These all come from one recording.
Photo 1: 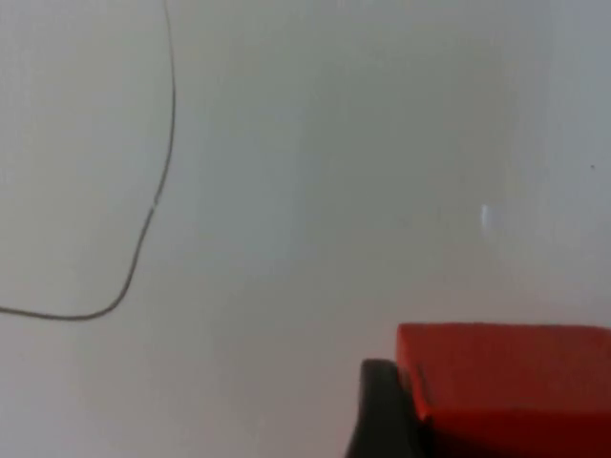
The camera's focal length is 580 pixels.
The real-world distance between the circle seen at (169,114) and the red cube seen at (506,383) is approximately 10.2 cm.
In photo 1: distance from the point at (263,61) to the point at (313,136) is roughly 2.2 cm
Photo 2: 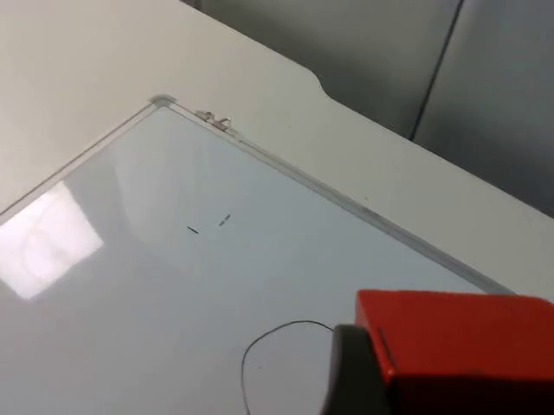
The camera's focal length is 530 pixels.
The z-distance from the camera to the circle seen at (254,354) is 45.9 cm.
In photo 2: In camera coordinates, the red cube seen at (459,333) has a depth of 10.6 cm.
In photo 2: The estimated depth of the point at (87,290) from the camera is 48.3 cm.
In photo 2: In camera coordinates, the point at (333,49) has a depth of 73.8 cm.
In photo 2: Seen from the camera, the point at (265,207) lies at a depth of 56.2 cm.
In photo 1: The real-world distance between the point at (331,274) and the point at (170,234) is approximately 4.3 cm.
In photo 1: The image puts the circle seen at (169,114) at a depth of 14.9 cm.
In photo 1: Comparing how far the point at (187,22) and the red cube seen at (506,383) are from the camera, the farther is the point at (187,22).
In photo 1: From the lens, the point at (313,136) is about 14.6 cm away.
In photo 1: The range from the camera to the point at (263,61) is 14.6 cm.
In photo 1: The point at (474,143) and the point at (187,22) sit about 7.7 cm from each other.
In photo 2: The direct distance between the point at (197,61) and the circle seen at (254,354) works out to 42.6 cm.
